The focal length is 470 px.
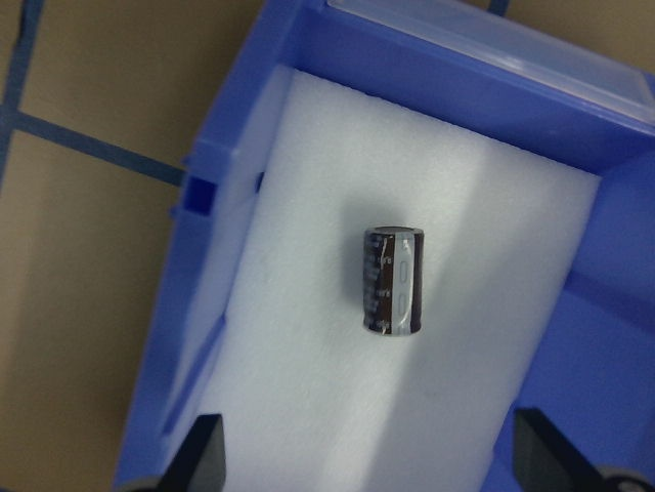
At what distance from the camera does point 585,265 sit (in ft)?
0.883

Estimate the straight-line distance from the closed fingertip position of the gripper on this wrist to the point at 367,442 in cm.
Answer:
15.6

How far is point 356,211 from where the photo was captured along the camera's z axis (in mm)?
272

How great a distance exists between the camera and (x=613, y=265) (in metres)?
0.250

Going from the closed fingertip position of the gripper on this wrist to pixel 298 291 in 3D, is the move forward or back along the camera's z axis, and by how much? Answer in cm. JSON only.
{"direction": "forward", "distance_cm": 12.0}

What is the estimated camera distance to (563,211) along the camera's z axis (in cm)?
27.6

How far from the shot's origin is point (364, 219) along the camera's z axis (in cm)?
27.3

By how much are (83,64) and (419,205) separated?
200 mm

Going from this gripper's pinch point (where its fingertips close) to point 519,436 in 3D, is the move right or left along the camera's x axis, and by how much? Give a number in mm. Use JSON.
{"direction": "right", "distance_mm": 45}

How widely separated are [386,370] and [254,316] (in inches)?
3.45

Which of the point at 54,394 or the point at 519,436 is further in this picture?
the point at 54,394

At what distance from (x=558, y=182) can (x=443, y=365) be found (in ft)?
0.420

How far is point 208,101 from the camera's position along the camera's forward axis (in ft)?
0.855

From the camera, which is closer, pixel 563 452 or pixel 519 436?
pixel 563 452

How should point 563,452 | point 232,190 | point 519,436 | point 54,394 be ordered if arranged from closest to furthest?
1. point 563,452
2. point 519,436
3. point 232,190
4. point 54,394

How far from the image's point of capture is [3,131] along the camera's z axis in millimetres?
259

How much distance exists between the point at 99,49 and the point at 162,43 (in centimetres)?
3.4

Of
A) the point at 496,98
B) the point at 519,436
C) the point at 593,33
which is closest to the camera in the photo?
the point at 519,436

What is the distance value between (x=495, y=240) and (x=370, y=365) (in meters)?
0.106

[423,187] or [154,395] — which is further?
[423,187]

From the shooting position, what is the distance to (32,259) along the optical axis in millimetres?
274

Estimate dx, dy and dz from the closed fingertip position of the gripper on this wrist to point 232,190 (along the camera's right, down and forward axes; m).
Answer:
(-0.047, -0.079, 0.012)

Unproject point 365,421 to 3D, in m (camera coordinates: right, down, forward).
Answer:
(0.020, 0.113, 0.298)

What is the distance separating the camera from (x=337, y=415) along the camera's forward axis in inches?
11.66

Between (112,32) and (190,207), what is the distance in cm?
15.8

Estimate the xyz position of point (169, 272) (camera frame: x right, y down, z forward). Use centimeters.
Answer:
(-5.6, 1.0, 16.2)

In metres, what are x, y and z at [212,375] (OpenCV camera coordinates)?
(-0.074, 0.080, 0.287)
